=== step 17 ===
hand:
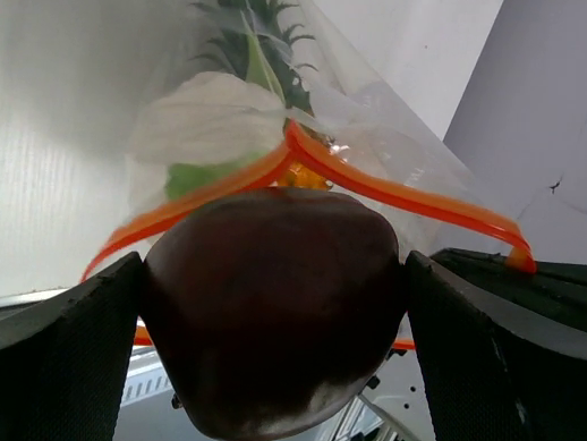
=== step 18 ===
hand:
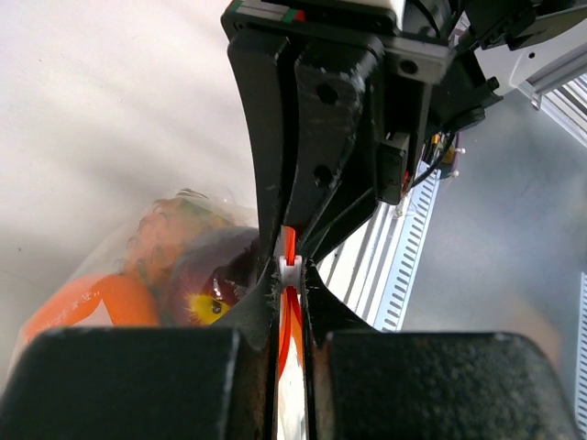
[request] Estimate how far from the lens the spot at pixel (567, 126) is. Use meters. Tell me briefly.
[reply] Around 0.714 metres.
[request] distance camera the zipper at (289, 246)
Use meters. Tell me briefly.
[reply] 0.148 metres, roughly.
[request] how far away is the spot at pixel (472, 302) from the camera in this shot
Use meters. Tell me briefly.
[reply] Close to 0.485 metres.
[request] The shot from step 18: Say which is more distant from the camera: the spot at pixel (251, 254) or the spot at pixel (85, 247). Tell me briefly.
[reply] That's the spot at pixel (85, 247).
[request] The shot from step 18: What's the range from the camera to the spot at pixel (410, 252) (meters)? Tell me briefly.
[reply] The depth is 0.463 metres.
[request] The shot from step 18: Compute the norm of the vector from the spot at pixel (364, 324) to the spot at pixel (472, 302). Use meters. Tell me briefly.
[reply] It's about 0.468 metres.
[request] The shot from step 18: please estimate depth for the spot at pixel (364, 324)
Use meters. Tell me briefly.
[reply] Around 0.086 metres.
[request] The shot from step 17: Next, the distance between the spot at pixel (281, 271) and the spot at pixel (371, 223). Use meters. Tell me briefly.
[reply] It comes to 0.036 metres.
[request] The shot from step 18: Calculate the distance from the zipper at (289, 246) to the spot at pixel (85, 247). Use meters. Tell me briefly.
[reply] About 0.247 metres apart.
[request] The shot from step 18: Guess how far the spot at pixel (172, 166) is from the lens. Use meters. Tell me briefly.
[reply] Looks like 0.363 metres.
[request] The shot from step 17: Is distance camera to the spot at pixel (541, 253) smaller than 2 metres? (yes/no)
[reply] Yes.
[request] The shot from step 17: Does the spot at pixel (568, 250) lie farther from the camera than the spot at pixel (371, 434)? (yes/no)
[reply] No.
